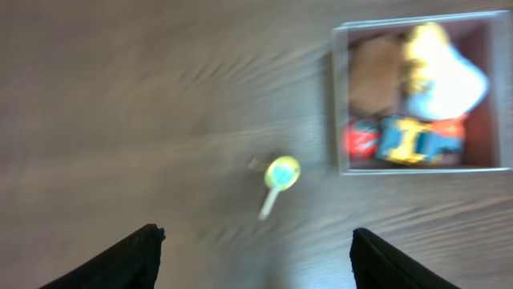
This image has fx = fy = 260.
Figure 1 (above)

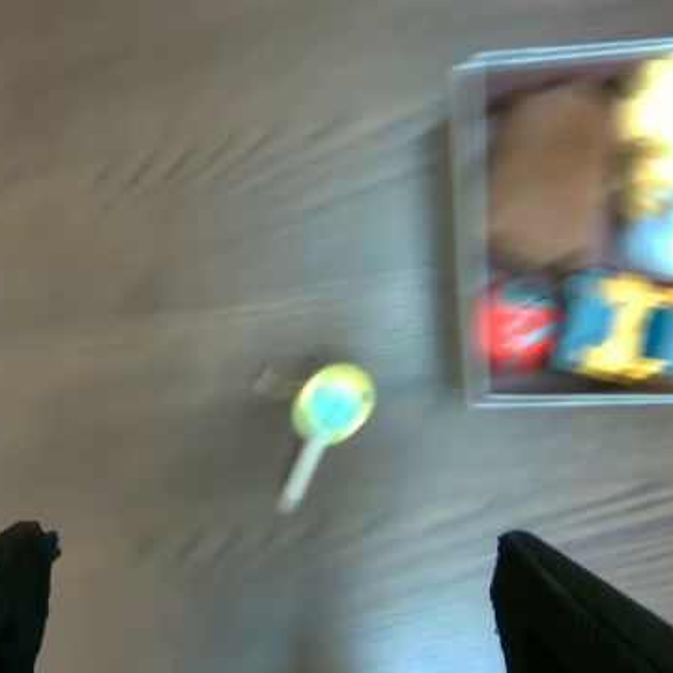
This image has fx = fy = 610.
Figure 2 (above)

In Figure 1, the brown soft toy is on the right.
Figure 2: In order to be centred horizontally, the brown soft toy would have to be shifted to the left.
